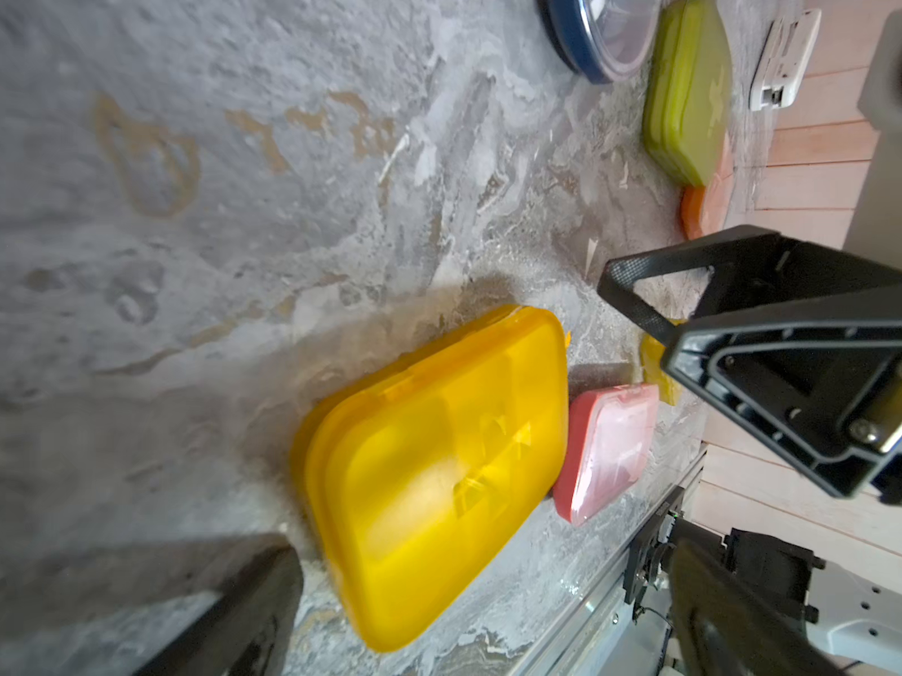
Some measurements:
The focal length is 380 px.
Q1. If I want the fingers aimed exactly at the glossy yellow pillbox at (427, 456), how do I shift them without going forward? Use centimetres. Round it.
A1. 1 cm to the left, 2 cm up

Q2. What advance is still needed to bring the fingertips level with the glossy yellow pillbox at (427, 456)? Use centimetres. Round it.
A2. 1 cm

